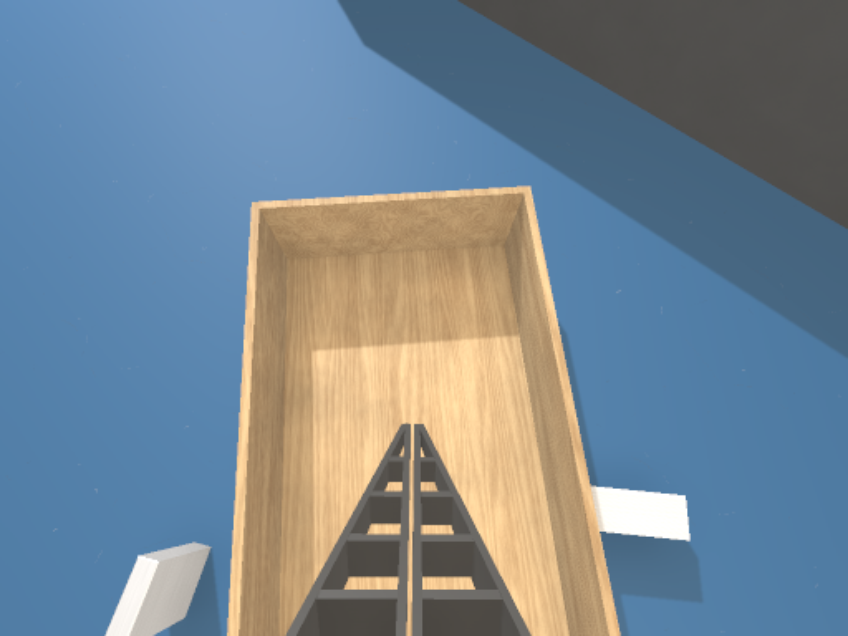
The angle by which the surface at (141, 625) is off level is 89°.
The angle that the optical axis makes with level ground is 69°.
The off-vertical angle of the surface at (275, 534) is 2°.
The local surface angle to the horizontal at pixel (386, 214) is 90°.
